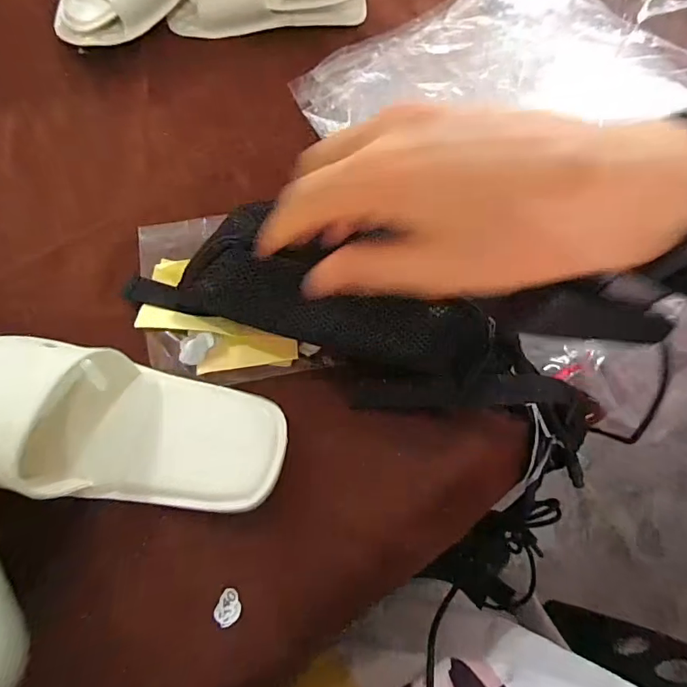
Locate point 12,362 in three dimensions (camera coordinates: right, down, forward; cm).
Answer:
(-23.7, 1.4, 34.0)

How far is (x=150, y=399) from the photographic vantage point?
0.368 meters

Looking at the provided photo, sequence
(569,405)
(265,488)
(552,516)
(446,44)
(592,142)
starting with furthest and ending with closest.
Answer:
(446,44)
(552,516)
(569,405)
(265,488)
(592,142)

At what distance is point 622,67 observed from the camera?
45.9cm

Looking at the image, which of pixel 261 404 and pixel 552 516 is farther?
pixel 552 516

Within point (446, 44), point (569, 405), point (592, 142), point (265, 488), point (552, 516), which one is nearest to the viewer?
point (592, 142)

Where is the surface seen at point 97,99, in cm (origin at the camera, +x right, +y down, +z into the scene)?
(-27.5, -27.3, 53.2)

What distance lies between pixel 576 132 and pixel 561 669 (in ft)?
1.137

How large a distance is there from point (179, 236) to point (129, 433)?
0.616 feet

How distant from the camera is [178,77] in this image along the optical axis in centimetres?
55.3

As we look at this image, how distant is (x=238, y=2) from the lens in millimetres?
547

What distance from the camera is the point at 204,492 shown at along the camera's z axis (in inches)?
13.03

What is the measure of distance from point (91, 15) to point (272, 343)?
44.1cm

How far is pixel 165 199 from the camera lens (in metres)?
0.508

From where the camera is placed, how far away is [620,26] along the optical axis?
46.8cm

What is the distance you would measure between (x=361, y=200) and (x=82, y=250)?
15.13 inches

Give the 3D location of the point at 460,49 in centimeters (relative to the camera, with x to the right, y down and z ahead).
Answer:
(12.3, -30.8, 49.0)

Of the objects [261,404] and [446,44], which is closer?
[261,404]

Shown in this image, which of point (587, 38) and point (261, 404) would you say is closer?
point (261, 404)

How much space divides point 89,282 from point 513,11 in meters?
0.514

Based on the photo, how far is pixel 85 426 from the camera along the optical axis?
1.184 ft

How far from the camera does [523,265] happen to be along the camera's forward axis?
6.17 inches

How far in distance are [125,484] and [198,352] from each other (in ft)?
0.367
